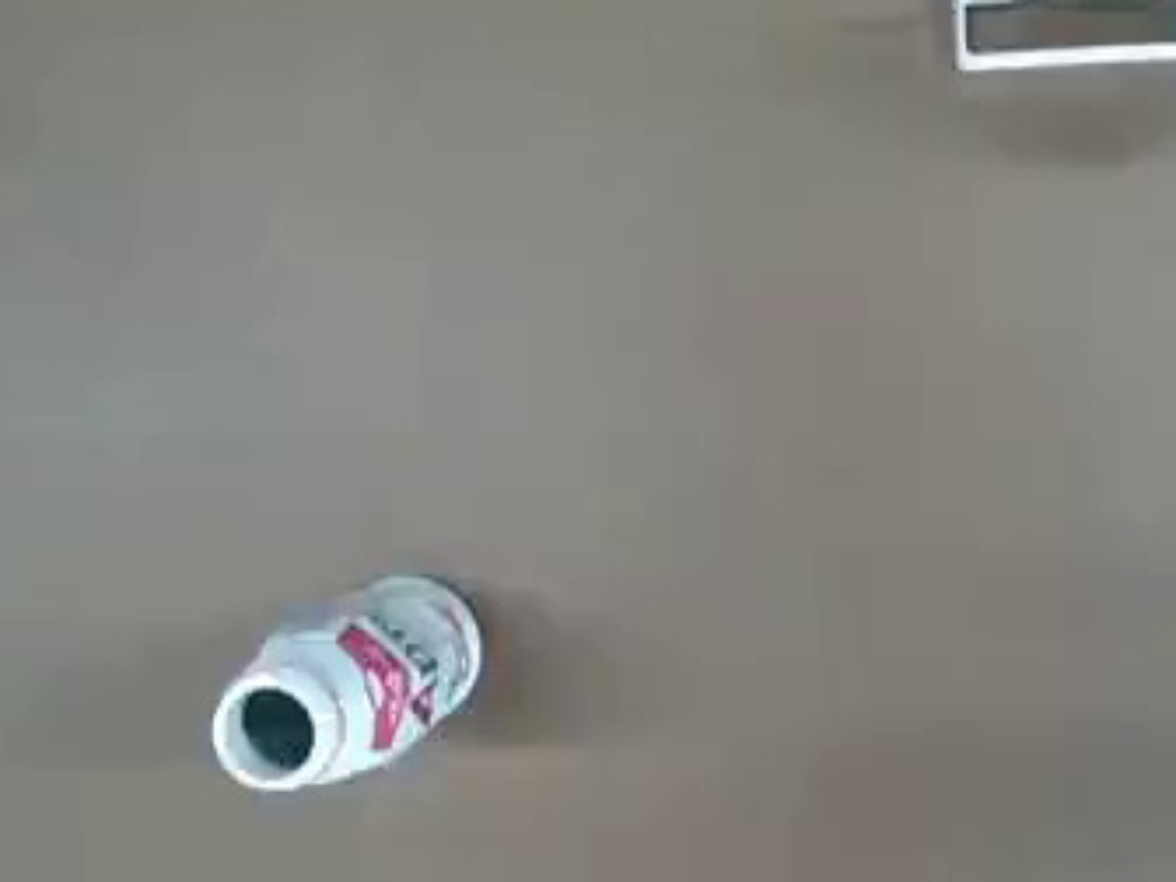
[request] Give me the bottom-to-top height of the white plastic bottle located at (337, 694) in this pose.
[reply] ~186 mm
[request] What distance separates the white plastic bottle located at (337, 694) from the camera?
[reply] ~447 mm
